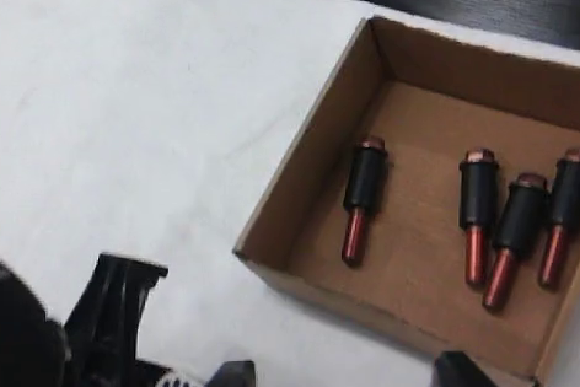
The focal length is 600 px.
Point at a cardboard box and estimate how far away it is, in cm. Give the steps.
Location: (312, 170)
Edges: (383, 331), (494, 52)
Apparent span = √((494 − 383)² + (331 − 52)²) = 300 px
Physical span ≈ 15.2 cm
Distance from the camera = focal length × physical span / apparent span = 600 × 15.2 / 300 = 30.4 cm
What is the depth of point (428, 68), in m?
0.341
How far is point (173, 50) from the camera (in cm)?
40.6
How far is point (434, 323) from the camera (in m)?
0.307
